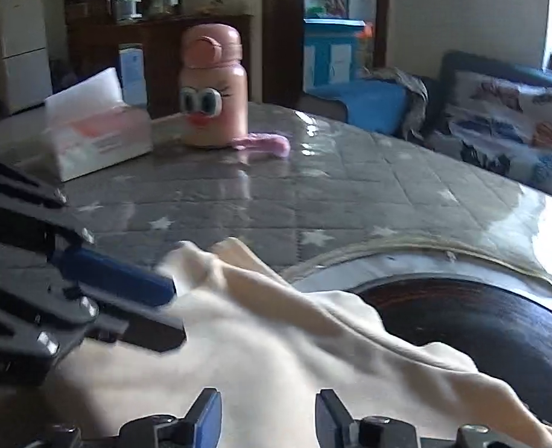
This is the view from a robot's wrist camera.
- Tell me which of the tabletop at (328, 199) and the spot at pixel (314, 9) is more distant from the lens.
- The more distant is the spot at pixel (314, 9).
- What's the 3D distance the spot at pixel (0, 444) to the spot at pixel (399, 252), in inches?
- Straight line: 11.9 inches.
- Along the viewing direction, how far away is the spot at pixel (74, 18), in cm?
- Depth: 398.5 centimeters.
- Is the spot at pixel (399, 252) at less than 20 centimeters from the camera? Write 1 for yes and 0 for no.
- 0
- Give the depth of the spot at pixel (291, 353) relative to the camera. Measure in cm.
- The depth is 22.3 centimeters.
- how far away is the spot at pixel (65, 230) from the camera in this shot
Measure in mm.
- About 179 millimeters.
